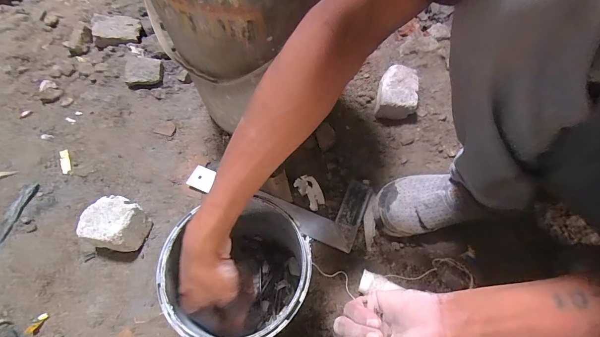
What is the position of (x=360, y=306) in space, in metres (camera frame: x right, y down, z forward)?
(0.059, 0.134, 0.295)

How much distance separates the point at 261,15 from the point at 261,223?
0.298 metres

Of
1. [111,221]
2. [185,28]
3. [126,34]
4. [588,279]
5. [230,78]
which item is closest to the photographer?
[588,279]

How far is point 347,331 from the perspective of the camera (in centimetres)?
29.0

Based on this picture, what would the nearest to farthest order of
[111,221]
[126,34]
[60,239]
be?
[111,221] → [60,239] → [126,34]

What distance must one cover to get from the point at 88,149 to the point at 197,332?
1.637 ft

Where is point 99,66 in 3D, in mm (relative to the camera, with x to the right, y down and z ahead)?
(-488, -248, 737)

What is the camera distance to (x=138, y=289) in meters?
0.465

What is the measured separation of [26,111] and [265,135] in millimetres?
718

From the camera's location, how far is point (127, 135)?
0.625m

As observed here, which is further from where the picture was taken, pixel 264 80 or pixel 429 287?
pixel 429 287

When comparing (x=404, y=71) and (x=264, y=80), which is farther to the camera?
(x=404, y=71)

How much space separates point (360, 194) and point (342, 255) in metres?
0.112

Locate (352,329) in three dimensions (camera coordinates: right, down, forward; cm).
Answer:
(5.0, 15.3, 28.7)

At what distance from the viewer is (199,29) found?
35.4 centimetres

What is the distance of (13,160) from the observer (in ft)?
1.946

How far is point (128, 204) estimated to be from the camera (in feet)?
1.602

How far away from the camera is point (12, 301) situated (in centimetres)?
46.3

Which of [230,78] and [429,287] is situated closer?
[230,78]

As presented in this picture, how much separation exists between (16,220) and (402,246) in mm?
677

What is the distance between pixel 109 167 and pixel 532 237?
2.570 feet

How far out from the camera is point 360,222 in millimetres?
509

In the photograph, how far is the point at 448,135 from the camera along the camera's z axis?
62.0 cm
